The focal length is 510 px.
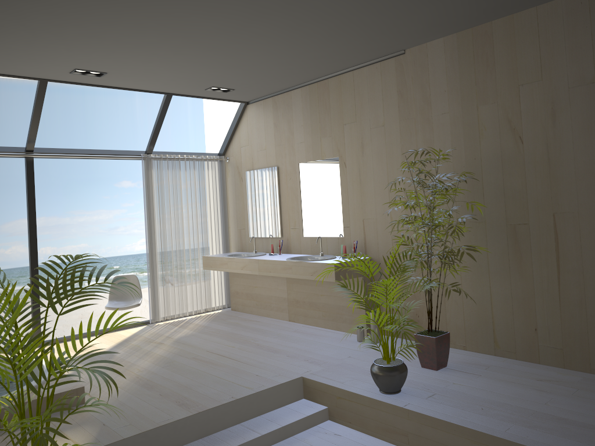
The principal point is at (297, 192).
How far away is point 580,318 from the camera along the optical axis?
3757mm

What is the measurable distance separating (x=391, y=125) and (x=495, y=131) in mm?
1068

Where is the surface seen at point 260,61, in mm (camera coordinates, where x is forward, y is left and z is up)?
(4971, 362, 1260)

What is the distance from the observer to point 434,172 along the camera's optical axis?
15.3 feet

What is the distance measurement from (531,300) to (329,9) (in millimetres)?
2720

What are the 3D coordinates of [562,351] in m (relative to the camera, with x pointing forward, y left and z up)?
(3.86, -1.99, -1.20)

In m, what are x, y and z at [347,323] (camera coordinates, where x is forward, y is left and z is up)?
(5.33, -0.52, -1.36)

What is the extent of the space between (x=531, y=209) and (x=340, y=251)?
83.9 inches

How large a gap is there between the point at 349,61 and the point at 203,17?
1.83m

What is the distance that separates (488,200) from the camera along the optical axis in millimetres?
4274

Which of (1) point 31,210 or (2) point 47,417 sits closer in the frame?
(2) point 47,417

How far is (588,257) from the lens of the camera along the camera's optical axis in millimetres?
3707

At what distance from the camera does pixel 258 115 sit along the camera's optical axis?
6607 mm

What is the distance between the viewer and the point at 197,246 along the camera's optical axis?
22.1ft

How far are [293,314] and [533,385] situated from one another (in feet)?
9.64

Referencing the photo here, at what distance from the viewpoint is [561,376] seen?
369 centimetres

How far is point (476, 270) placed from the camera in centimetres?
437

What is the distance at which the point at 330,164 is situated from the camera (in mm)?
5648

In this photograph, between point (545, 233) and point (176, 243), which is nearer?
point (545, 233)

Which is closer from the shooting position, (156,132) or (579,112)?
(579,112)

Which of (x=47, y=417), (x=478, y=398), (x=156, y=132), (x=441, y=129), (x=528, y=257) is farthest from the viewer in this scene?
(x=156, y=132)

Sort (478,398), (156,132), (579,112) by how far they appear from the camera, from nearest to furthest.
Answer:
(478,398)
(579,112)
(156,132)

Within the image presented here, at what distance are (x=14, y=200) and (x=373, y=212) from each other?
12884 millimetres
